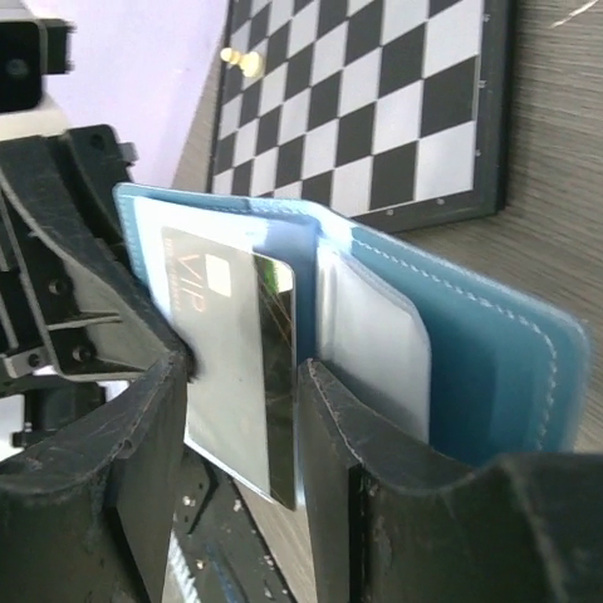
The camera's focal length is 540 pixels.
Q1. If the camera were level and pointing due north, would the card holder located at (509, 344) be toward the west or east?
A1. East

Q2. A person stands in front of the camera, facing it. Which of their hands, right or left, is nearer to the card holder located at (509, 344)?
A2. Left

